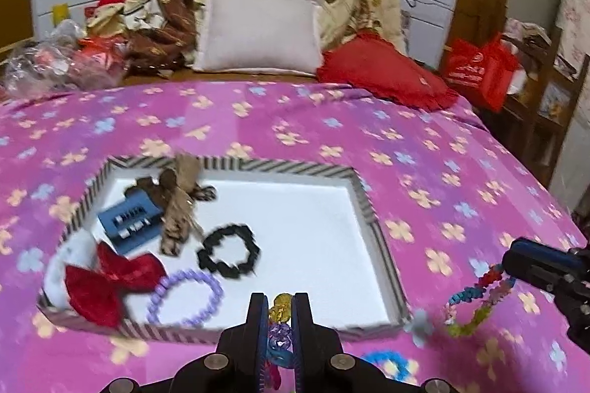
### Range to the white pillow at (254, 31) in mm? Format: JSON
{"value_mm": 816}

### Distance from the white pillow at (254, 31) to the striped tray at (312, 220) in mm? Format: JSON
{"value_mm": 756}

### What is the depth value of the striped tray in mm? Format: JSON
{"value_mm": 362}

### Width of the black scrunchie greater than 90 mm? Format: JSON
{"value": false}

